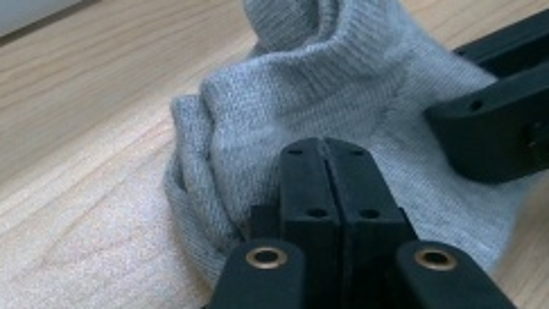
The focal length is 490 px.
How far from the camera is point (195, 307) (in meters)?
0.104

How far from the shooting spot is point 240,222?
0.088 meters

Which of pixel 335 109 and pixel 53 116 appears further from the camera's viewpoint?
pixel 53 116

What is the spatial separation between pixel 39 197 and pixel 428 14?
0.453 ft

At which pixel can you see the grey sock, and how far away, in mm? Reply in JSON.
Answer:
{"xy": [337, 98], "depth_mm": 96}

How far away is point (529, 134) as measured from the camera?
93 mm

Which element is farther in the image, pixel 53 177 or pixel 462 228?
pixel 53 177

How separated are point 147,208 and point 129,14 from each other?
0.071 meters

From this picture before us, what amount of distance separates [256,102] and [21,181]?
0.217ft

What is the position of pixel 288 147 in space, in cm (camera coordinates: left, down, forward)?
(-0.2, -0.1, 8.8)

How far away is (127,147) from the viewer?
12.7 cm

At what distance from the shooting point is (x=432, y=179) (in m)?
0.101

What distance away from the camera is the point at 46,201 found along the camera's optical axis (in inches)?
4.57

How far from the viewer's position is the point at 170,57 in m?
0.147

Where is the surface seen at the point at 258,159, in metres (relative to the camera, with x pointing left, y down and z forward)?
(0.003, 0.001, 0.090)

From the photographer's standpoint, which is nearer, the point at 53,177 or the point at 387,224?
the point at 387,224

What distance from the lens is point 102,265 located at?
0.358ft
